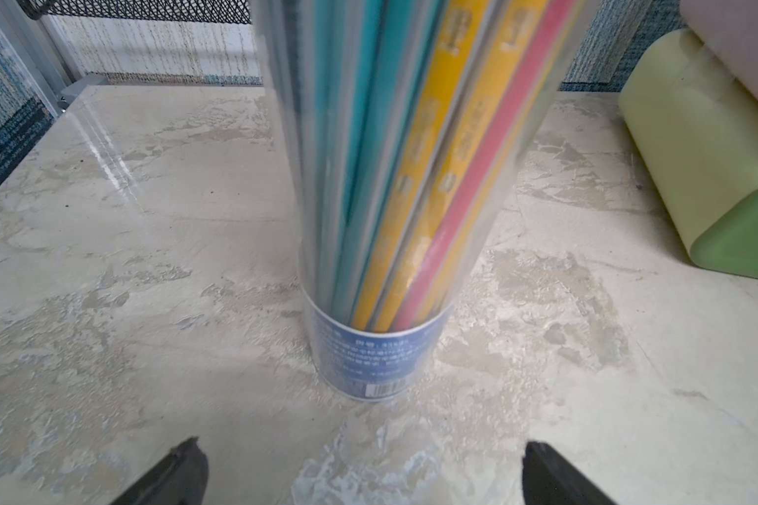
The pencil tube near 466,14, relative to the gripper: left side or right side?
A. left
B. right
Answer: B.
